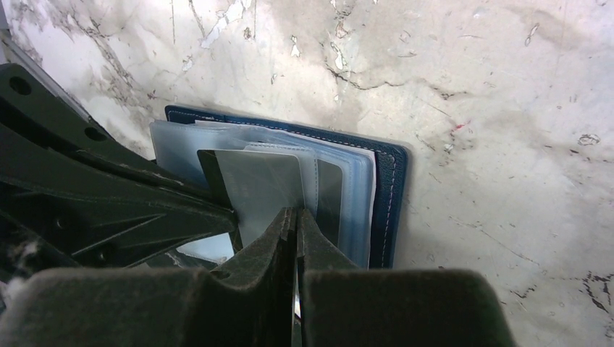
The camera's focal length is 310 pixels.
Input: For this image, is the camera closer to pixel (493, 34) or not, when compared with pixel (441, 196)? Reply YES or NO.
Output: YES
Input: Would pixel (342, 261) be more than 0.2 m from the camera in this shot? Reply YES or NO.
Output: NO
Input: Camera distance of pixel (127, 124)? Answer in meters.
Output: 0.271 m
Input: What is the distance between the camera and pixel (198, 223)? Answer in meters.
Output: 0.168 m
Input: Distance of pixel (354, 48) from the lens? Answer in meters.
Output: 0.118 m
